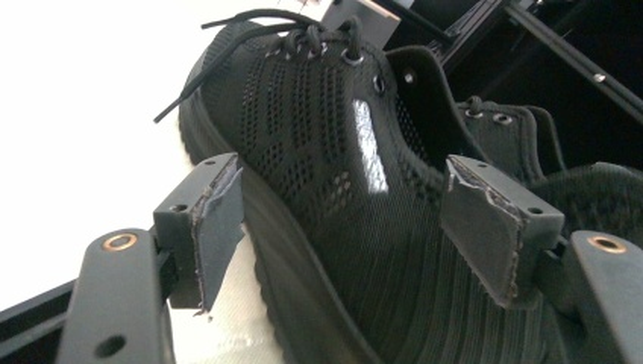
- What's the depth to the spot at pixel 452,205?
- 4.5 in
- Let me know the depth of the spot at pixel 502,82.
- 56.5 in
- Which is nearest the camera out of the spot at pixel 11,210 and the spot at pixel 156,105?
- The spot at pixel 11,210
